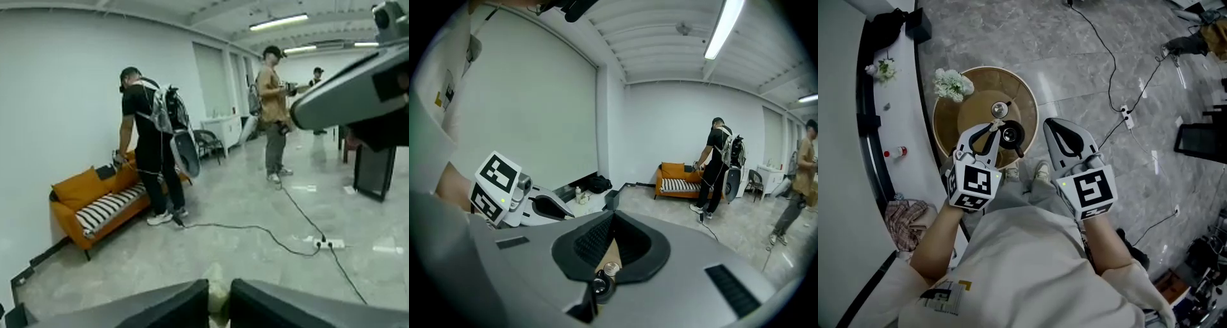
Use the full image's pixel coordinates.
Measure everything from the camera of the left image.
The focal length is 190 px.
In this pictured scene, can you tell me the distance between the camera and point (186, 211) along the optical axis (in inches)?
83.44

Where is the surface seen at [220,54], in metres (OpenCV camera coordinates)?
(0.417, -2.992, 4.929)

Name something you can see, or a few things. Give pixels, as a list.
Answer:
- small pale tea bag (214,303)

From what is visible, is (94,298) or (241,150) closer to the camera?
(94,298)

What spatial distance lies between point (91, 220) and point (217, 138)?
3.074 m

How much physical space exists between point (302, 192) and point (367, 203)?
742 mm

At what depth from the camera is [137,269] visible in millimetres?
1406

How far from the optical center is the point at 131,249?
1690mm

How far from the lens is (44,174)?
1.824 m

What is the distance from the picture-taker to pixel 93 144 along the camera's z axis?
2.351 metres

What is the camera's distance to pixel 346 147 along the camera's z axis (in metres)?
2.604

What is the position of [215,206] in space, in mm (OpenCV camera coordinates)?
(131, 494, 2188)

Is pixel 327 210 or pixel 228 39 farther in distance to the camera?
pixel 228 39

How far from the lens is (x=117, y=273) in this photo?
54.91 inches

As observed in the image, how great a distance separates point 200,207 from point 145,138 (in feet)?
3.391

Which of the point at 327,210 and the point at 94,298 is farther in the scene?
the point at 327,210

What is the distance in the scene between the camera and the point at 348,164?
2.567m

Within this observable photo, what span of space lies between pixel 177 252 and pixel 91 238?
83.3 cm
